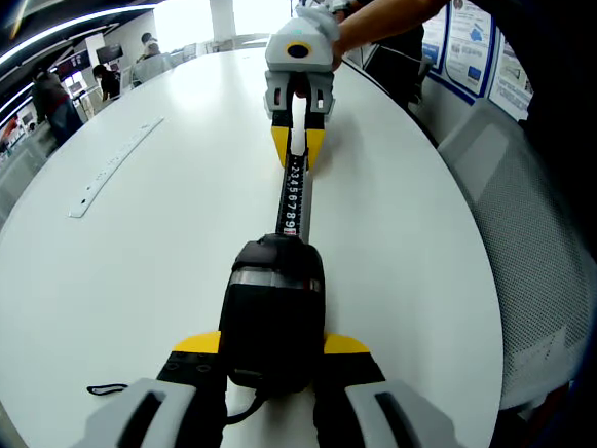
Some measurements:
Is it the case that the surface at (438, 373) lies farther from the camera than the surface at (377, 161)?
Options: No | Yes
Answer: No
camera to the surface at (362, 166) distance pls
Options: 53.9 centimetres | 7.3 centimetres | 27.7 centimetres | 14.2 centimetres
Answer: 27.7 centimetres
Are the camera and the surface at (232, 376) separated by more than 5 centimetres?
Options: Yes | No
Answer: Yes
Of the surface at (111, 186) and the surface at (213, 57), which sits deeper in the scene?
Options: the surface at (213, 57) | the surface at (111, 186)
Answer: the surface at (213, 57)
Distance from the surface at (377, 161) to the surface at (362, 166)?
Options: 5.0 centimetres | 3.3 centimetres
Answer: 3.3 centimetres
